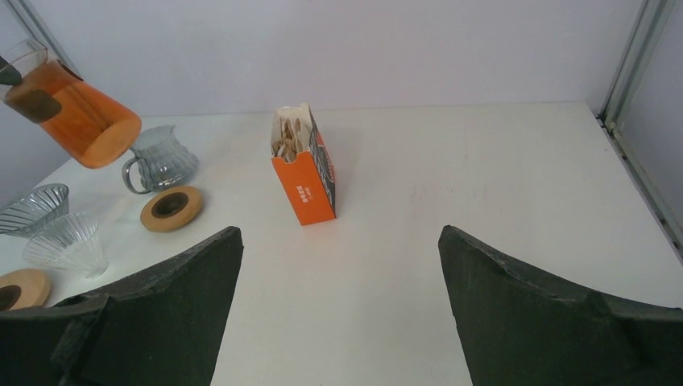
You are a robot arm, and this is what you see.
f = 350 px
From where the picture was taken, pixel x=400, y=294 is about 0.406 m away.
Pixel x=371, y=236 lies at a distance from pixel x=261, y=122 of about 0.426 m.
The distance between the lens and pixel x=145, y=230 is 0.564 m.
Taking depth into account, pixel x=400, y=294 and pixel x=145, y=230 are 0.426 m apart.
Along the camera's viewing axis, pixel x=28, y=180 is 0.781 m out.
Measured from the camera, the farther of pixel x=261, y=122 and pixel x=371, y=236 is pixel x=261, y=122.
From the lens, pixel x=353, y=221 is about 0.506 m away.
